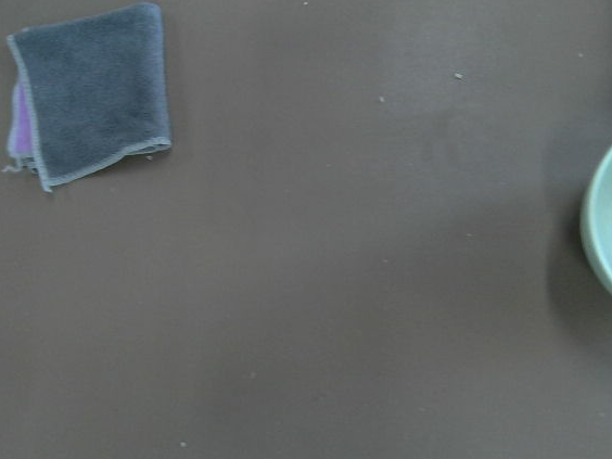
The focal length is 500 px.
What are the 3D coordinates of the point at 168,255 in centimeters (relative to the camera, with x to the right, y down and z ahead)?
(-10.0, 1.9, 36.8)

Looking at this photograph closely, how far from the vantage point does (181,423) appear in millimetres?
347

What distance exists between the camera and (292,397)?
339 mm

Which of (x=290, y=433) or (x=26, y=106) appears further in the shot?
(x=26, y=106)

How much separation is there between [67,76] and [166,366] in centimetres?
23.8

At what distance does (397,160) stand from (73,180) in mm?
248

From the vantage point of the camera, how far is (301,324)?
0.346m

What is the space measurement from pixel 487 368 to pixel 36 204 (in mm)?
351

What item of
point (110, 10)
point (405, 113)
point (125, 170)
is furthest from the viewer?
point (110, 10)

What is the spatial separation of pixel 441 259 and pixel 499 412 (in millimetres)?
103

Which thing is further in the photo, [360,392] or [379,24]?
[379,24]

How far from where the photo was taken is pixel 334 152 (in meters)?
0.364

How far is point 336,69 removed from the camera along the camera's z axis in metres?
0.374

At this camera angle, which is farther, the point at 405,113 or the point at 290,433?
the point at 405,113

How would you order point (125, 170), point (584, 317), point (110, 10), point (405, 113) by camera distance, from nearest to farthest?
point (584, 317) < point (405, 113) < point (125, 170) < point (110, 10)

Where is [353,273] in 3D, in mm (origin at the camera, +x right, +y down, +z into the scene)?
(33, 31, 347)

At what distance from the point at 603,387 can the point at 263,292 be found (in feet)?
0.746

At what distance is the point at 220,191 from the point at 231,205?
14mm

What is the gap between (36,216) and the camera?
15.32 inches

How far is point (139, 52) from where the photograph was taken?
15.34 inches

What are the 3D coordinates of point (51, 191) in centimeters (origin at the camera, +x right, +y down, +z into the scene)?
(-19.5, -2.9, 38.6)

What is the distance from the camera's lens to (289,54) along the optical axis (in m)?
0.382

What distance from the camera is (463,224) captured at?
1.123 ft
